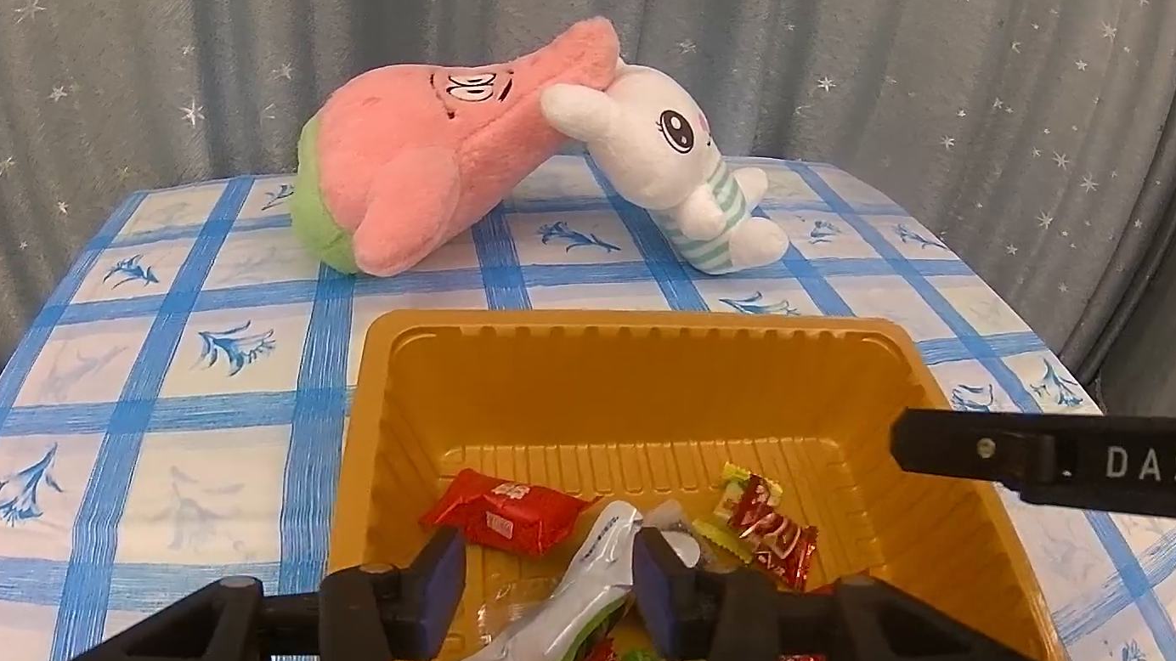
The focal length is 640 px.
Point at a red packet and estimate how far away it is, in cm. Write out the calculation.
Location: (506, 521)
Edges: (440, 498), (573, 531)
Size in pixels = sqrt((573 - 440)^2 + (531 - 498)^2) = 137 px
True size: about 5.7 cm
Depth = focal length * true size / size in pixels = 640 * 5.7 / 137 = 26.6 cm
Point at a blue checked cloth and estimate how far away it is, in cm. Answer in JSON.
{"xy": [170, 359], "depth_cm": 34.2}
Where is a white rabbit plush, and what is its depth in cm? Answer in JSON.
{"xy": [680, 164], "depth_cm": 36.8}
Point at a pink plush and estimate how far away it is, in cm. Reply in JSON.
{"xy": [433, 172], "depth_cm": 35.1}
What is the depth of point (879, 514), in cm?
28.6
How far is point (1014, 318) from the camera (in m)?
0.45
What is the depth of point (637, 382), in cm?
29.8
